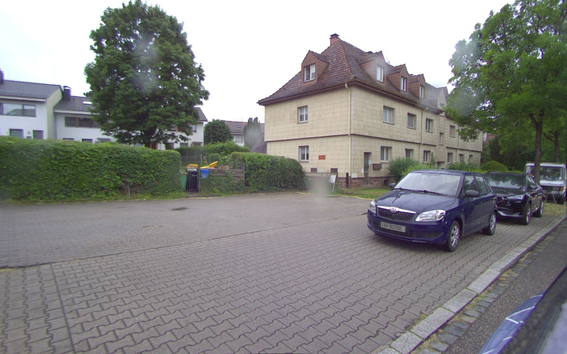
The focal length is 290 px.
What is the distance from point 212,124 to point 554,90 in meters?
47.2

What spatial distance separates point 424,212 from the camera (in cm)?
521

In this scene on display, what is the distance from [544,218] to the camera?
386 inches

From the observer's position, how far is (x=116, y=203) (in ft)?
33.5

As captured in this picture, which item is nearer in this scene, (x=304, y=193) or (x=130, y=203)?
(x=130, y=203)

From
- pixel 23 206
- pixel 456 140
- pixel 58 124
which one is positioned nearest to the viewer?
pixel 23 206

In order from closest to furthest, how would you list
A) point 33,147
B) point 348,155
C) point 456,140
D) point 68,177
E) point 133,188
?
point 33,147, point 68,177, point 133,188, point 348,155, point 456,140

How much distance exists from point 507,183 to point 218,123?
4656cm

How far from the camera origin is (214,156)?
73.6ft

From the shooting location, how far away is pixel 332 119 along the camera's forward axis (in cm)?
1833

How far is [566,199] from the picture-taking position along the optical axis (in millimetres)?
15340

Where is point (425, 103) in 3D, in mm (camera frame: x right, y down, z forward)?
(11415, -5303, 23012)

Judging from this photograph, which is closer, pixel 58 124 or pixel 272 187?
pixel 272 187

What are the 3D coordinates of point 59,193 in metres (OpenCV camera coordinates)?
(-7.59, 0.67, 10.11)

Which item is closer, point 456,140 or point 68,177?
point 68,177

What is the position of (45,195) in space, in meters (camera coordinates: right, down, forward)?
(-7.88, 0.72, 9.87)

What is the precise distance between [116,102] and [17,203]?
62.6 feet

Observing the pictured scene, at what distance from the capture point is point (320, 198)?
46.1ft

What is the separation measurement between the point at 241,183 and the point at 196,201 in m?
4.11

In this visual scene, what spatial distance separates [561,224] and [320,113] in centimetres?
1279

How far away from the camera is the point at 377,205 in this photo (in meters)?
5.85

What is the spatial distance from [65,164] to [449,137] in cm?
3008

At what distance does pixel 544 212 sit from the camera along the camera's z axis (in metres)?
11.1
